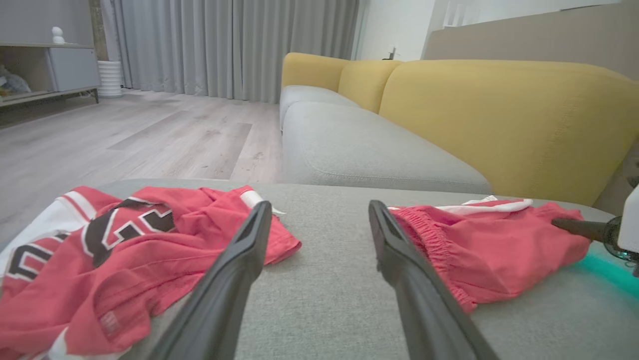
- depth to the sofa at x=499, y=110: 28.7 in
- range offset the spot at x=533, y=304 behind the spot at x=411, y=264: 5.8 in
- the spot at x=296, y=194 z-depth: 14.8 in
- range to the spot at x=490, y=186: 27.9 in
